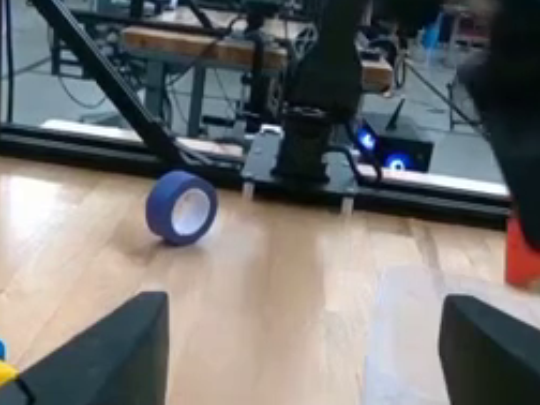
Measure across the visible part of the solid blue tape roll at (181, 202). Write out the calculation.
True size ≈ 5.7 cm
Opposite edges: (150, 194), (210, 224)
Size in pixels = √((210 - 150)² + (224 - 194)²) = 67 px
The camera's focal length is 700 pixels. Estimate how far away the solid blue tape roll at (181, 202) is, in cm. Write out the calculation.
Distance from the camera = focal length × true size / size in pixels = 700 × 5.7 / 67 = 59.6 cm
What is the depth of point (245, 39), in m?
1.752
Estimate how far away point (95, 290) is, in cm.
51.3
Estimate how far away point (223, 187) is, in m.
0.767
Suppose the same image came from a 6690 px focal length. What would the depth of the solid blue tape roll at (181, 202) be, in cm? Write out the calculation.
Distance from the camera = focal length × true size / size in pixels = 6690 × 5.7 / 67 = 569.1 cm
